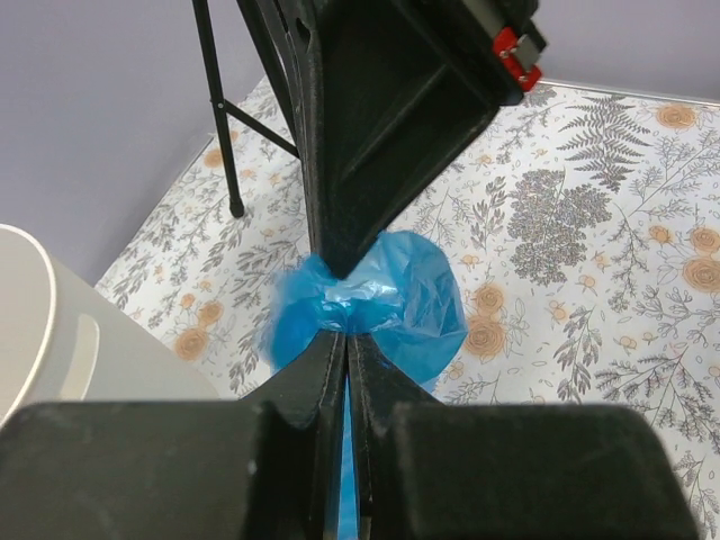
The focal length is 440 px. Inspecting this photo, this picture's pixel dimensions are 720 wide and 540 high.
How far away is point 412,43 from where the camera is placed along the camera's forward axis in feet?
0.435

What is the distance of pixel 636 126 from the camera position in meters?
0.518

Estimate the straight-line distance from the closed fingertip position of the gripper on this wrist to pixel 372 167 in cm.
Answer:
5.5

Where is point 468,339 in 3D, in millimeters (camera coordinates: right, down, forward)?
(115, 64, 432)

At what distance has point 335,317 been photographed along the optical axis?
5.54 inches

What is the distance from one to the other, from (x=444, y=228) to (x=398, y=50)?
1.231 feet

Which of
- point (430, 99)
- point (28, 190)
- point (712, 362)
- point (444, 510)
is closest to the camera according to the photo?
point (444, 510)

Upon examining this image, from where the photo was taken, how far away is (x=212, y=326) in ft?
1.637

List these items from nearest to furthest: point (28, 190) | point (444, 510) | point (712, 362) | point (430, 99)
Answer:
point (444, 510)
point (430, 99)
point (712, 362)
point (28, 190)

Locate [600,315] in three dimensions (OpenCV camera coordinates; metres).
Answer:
(0.237, 0.040, 0.417)

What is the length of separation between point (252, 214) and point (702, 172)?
51.8cm

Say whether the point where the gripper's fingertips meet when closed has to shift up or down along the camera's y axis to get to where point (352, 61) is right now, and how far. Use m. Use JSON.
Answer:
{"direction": "up", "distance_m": 0.084}

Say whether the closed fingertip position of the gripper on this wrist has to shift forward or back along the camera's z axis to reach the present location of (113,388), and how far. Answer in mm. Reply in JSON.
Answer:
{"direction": "forward", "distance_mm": 123}

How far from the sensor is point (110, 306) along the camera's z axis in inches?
12.27

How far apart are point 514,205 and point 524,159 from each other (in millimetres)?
71

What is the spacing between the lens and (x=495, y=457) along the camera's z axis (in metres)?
0.031

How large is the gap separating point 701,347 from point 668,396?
5.8cm

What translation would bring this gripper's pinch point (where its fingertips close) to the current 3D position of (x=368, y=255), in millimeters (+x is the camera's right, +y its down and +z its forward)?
(8, -25, 15)

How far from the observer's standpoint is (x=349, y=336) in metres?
0.124

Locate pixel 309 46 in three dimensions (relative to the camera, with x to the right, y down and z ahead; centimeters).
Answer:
(-1.2, -6.5, 12.6)

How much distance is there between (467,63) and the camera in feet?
0.438

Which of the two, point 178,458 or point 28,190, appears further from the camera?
point 28,190

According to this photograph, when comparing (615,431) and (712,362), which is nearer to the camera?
(615,431)

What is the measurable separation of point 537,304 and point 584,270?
0.062 metres

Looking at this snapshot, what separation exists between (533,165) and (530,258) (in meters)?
0.129

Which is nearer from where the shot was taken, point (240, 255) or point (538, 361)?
point (538, 361)

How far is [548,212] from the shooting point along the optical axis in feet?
1.590
